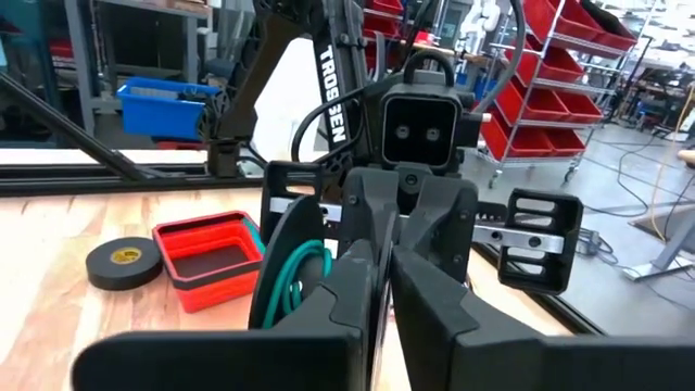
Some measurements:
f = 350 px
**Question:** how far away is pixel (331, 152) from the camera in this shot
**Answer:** The camera is 33.4 centimetres from pixel (331, 152).

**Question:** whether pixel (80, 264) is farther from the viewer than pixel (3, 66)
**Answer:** No

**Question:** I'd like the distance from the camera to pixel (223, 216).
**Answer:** 45.5 centimetres from the camera.

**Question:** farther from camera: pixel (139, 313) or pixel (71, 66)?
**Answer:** It's pixel (71, 66).

